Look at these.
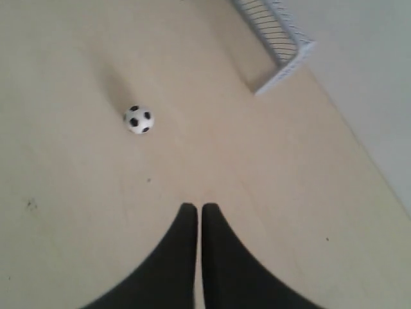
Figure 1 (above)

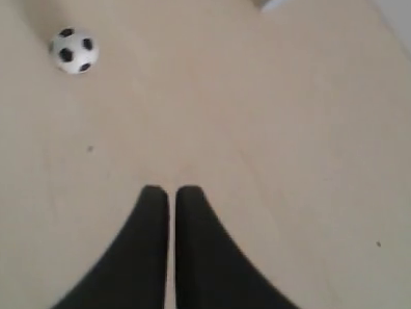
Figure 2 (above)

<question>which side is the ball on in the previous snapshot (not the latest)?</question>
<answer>left</answer>
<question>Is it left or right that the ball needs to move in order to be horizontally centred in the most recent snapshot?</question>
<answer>right</answer>
